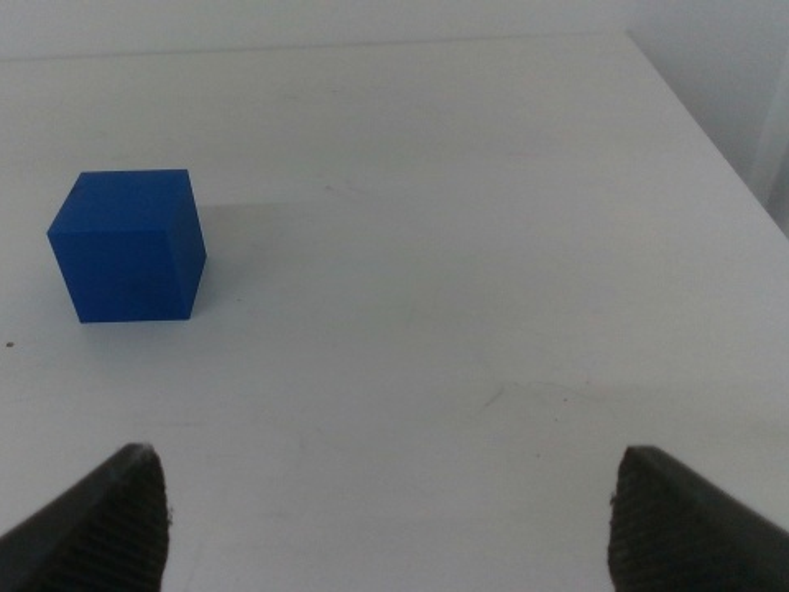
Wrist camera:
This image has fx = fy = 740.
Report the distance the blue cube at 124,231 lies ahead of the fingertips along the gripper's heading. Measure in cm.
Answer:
20.3 cm
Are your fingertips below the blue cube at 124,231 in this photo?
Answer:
yes
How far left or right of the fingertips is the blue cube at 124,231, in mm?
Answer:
104 mm to the left
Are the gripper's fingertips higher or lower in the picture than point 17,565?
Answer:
higher
